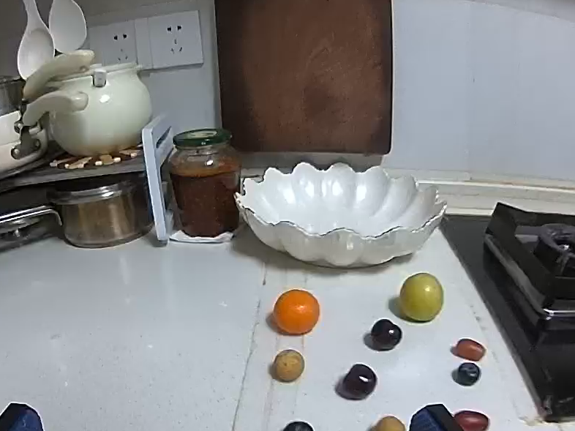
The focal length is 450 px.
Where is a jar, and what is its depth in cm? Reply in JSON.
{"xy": [203, 163], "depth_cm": 59.2}
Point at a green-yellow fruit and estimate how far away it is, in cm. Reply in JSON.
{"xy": [423, 288], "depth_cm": 41.3}
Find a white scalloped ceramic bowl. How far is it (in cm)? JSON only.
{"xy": [333, 216], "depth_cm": 66.2}
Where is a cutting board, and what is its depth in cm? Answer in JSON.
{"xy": [301, 1], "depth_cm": 56.7}
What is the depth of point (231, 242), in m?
0.631
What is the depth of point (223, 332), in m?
0.445
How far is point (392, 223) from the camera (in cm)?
62.5
